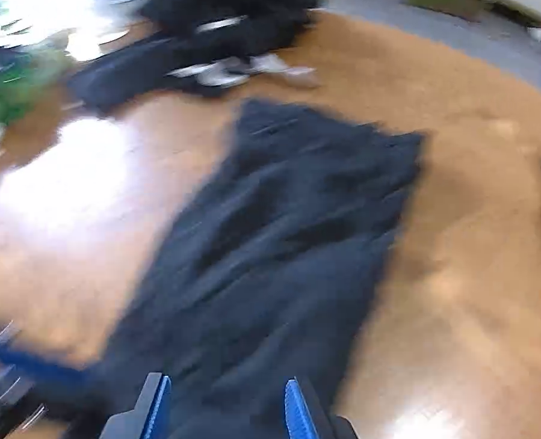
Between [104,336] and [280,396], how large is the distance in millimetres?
127

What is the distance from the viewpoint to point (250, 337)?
7.95 inches

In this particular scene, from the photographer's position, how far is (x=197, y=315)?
210 millimetres

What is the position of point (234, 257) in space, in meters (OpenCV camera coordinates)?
(-0.023, 0.024, 0.237)

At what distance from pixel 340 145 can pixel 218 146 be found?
10.6 cm

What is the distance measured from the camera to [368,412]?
179 millimetres

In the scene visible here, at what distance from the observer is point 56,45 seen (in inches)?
19.37

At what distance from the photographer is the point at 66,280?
25.5cm

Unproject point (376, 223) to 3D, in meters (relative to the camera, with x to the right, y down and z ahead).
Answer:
(0.075, 0.001, 0.255)

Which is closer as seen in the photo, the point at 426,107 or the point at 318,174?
the point at 318,174

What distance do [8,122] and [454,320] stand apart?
23.53 inches

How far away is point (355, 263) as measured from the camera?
229mm

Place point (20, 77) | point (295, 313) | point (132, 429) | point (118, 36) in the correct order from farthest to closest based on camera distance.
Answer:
point (118, 36)
point (20, 77)
point (295, 313)
point (132, 429)

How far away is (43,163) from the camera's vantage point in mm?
357

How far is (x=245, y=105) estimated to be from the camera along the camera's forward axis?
0.35 meters

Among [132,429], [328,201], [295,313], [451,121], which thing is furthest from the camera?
[451,121]

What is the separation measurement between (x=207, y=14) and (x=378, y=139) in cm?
27.4

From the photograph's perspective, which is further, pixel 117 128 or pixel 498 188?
pixel 117 128

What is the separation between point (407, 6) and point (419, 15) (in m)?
0.12

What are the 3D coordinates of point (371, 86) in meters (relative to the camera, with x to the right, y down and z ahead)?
(0.110, -0.145, 0.372)

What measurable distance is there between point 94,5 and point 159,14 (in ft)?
0.81

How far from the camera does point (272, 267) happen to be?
0.23 m

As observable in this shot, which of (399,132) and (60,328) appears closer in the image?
(60,328)
